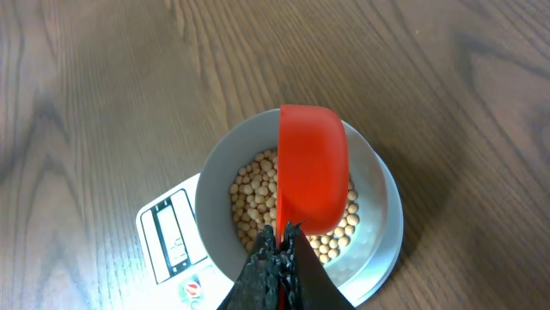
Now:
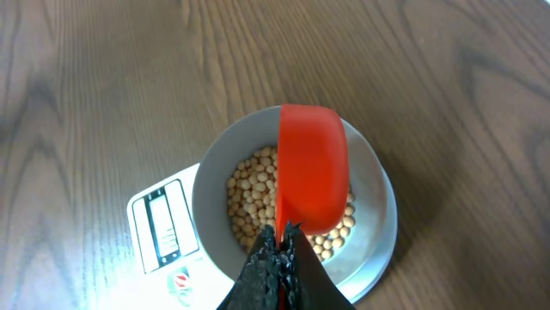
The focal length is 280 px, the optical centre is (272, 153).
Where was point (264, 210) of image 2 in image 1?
[268, 213]
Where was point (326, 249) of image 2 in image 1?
[333, 248]
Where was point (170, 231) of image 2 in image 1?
[179, 240]
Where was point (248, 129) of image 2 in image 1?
[246, 134]
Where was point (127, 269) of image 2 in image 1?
[140, 280]
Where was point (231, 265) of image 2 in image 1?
[235, 269]
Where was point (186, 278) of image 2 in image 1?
[197, 286]
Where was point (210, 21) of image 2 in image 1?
[205, 30]
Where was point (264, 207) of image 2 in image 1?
[267, 210]
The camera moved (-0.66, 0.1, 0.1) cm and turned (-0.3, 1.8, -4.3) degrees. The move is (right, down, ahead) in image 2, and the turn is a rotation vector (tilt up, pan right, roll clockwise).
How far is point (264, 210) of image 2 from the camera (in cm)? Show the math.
Match in image 1: (268, 213)
Lens distortion: small
Corrected for the turn = (268, 213) rotated by (0.3, -1.8, 4.3) degrees = (255, 211)
Shift in x = 255 - 264 = -9 px, too small to triangulate
Estimated depth: about 19.8 cm
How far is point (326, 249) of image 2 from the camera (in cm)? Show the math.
Match in image 1: (333, 248)
Lens distortion: small
Corrected for the turn = (333, 248) rotated by (0.3, -1.8, 4.3) degrees = (317, 250)
Shift in x = 317 - 326 = -9 px, too small to triangulate
Estimated depth: about 19.2 cm
